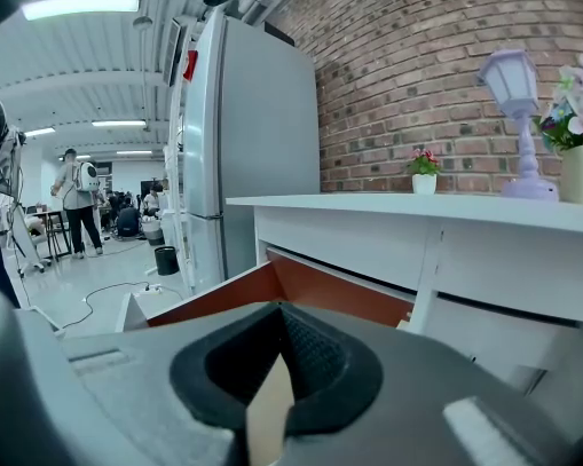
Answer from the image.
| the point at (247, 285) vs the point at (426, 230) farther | the point at (247, 285) |
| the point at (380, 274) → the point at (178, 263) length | 1998 mm |
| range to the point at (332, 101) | 745 mm |
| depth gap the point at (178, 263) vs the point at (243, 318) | 1567 mm |
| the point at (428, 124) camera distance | 472 mm |
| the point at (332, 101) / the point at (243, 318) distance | 1007 mm |
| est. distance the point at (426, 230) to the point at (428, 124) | 639 mm |
